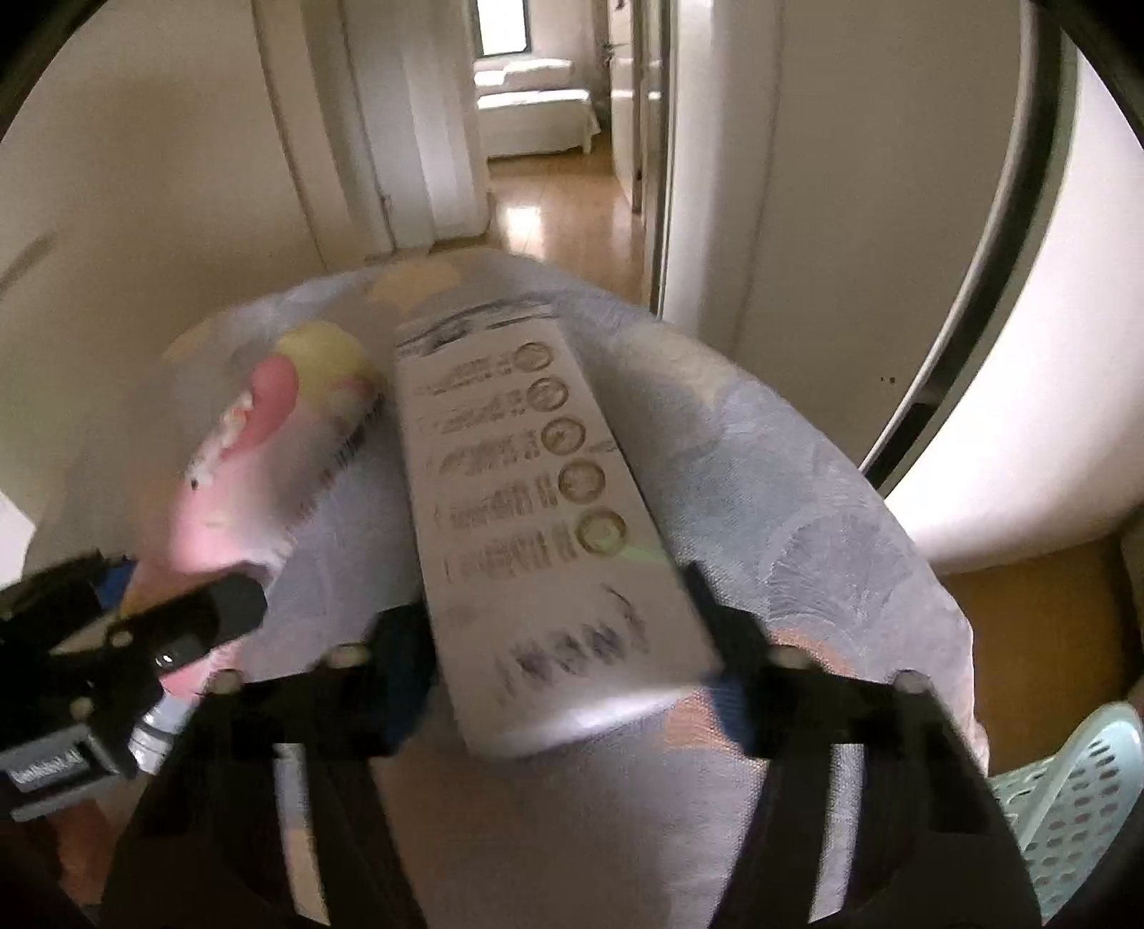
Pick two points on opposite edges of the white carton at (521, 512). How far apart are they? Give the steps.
True span ≈ 5.5 cm
Endpoints: (418, 549), (632, 474)
Span in pixels = sqrt((632 - 418)^2 + (549 - 474)^2) = 227 px
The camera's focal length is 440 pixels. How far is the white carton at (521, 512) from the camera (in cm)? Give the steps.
Distance from the camera = focal length * true span / span in pixels = 440 * 5.5 / 227 = 10.7 cm
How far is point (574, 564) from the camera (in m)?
0.095
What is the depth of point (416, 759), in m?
0.100
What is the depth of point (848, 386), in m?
0.470
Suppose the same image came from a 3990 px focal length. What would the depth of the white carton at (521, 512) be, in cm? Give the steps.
Distance from the camera = focal length * true span / span in pixels = 3990 * 5.5 / 227 = 96.7 cm
